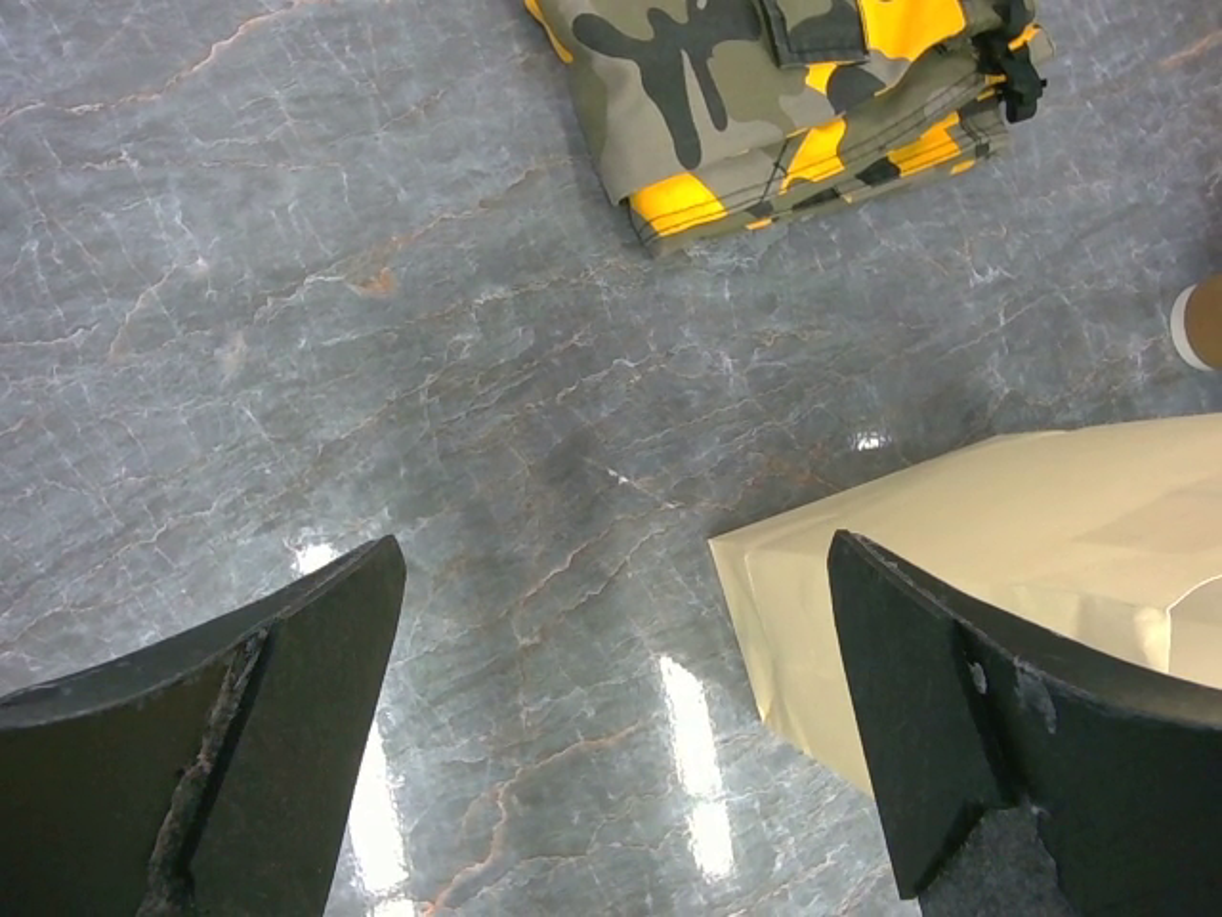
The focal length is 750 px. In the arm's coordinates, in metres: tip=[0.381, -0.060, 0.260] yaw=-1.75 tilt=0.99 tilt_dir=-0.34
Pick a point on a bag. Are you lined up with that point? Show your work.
Bag: at (1083, 533)
Spot straight below the gripper: (501, 537)
Gap right in the image ≈ 0.153 m
Gap up in the image ≈ 0.002 m
Image right, in the arm's axes = (cos(yaw), sin(yaw)) = (cos(-1.75), sin(-1.75)) = (-0.178, -0.984)
Image up, in the arm's axes = (-sin(yaw), cos(yaw)) = (0.984, -0.178)
Move = gap right · image right + gap up · image up = 0.153 · (-0.178, -0.984) + 0.002 · (0.984, -0.178) = (-0.025, -0.151) m
New position = tip + move = (0.381, -0.060) + (-0.025, -0.151) = (0.356, -0.211) m
Length of the move = √((-0.025)² + (-0.151)²) = 0.153 m
Lined up (within 0.02 m)? 0.153 ≥ 0.02, so no
